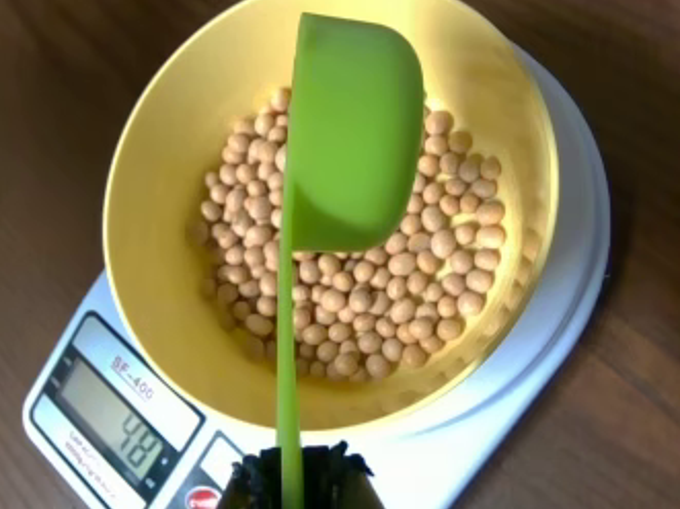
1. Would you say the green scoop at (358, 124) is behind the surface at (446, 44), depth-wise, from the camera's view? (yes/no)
No.
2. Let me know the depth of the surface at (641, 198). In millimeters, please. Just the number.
226
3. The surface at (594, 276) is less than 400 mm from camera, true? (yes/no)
Yes.
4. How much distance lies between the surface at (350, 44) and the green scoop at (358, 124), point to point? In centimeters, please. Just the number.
1.7
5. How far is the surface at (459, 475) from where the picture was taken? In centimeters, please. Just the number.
20.1
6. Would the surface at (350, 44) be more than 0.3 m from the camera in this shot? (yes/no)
No.
